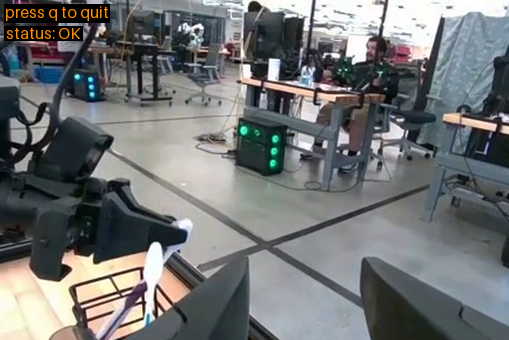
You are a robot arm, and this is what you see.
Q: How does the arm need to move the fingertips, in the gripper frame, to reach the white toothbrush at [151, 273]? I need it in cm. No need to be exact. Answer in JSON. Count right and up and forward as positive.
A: {"right_cm": -11, "up_cm": -9, "forward_cm": 16}
